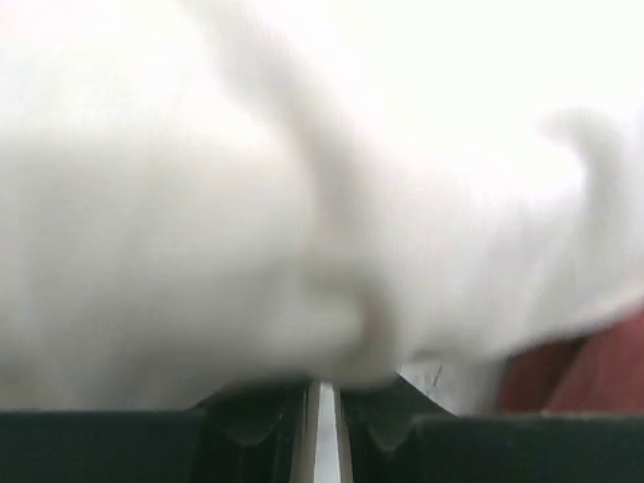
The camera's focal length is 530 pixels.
### So how far is point <78, 89> from point <297, 69>?
Options: 0.033 m | 0.023 m
0.033 m

### Range to point <78, 89>?
Options: 0.174 m | 0.037 m | 0.080 m
0.080 m

### Depth estimate for point <224, 361>, please.
Options: 0.088 m | 0.165 m
0.088 m

### Report the point-to-point distance between point <325, 234> and point <224, 361>.
Options: 0.008 m | 0.029 m | 0.016 m | 0.054 m
0.029 m

### In three-dimensional space, how far apart are point <293, 180> and point <235, 428>?
Options: 0.036 m | 0.067 m
0.036 m

### Range to point <325, 234>?
Options: 0.078 m | 0.008 m | 0.037 m | 0.017 m
0.078 m

### Less than 0.2 m between the lens and point <297, 69>?
Options: No | Yes
Yes

### What depth would a depth sensor at the camera report for point <109, 239>?
Options: 0.082 m | 0.044 m
0.082 m

